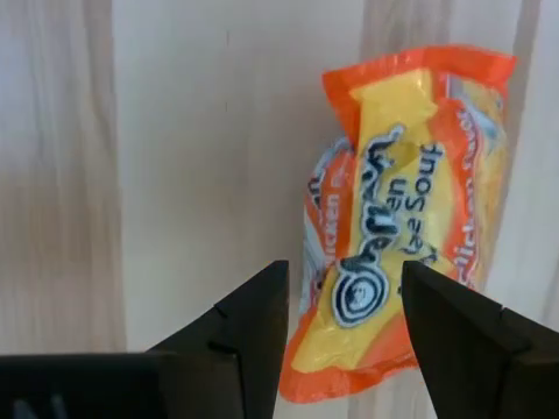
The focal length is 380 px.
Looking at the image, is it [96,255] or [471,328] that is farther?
[96,255]

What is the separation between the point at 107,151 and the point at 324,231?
7.3 centimetres

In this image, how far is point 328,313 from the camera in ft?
0.406

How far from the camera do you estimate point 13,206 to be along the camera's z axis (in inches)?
4.57

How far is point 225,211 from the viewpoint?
0.462 ft

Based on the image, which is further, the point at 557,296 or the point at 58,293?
the point at 557,296

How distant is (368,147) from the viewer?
0.121m

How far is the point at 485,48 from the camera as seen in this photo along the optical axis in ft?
0.568

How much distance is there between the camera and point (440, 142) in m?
0.130

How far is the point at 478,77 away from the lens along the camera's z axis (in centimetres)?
15.5

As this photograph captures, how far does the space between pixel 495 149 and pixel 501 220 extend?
0.218 ft

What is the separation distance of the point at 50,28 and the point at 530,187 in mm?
235

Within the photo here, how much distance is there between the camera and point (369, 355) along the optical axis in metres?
0.133

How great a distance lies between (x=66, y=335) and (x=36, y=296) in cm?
1.7

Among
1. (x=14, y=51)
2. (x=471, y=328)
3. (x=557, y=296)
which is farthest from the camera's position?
(x=557, y=296)

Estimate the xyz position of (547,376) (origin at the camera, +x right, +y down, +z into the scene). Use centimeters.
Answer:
(3.6, 2.2, 4.7)

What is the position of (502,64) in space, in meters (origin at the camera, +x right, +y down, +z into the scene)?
(0.104, -0.068, 0.167)
